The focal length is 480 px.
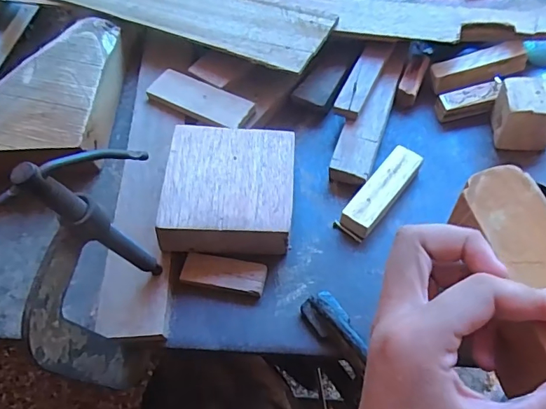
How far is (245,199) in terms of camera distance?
0.323 metres

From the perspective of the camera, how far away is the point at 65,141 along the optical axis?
1.156 ft

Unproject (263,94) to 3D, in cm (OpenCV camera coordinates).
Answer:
(-0.8, -9.4, 40.5)

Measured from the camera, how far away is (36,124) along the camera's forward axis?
1.193ft

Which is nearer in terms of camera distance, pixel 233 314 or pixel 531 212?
pixel 531 212

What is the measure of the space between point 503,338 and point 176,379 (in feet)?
1.074

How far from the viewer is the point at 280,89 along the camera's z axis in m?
0.407

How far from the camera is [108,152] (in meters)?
0.231

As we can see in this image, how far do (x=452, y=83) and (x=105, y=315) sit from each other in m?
0.319

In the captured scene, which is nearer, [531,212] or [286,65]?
[531,212]

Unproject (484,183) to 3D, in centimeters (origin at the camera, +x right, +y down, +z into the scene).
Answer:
(11.1, -1.1, 25.1)

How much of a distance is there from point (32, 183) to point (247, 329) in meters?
0.167

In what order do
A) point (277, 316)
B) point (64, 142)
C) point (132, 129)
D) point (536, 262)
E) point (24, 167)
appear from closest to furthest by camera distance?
point (24, 167) < point (536, 262) < point (277, 316) < point (64, 142) < point (132, 129)

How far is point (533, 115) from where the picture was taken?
13.58 inches

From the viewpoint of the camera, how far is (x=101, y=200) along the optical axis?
386 millimetres

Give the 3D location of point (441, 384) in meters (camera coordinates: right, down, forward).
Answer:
(0.069, 0.074, 0.197)

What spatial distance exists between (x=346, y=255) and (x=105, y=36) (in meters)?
0.286

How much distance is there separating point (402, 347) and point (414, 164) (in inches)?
7.22

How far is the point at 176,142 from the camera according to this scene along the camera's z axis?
34.5cm

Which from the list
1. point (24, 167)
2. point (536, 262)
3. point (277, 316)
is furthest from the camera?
point (277, 316)

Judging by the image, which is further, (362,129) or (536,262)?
(362,129)

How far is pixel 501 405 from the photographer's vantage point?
0.198 metres

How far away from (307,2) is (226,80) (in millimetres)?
101
